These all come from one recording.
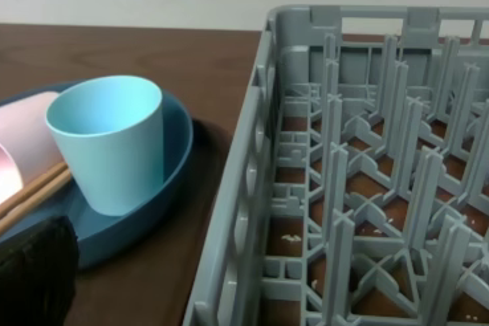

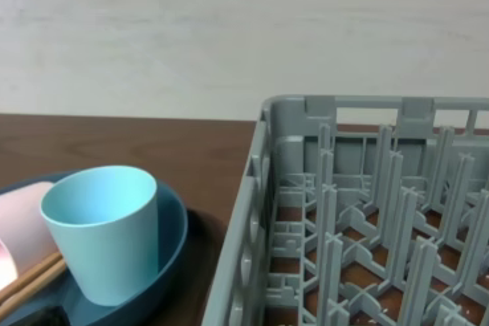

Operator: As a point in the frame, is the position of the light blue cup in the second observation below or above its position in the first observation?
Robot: below
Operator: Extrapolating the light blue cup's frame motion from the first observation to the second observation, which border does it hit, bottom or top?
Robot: bottom
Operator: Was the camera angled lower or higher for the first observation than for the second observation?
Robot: lower
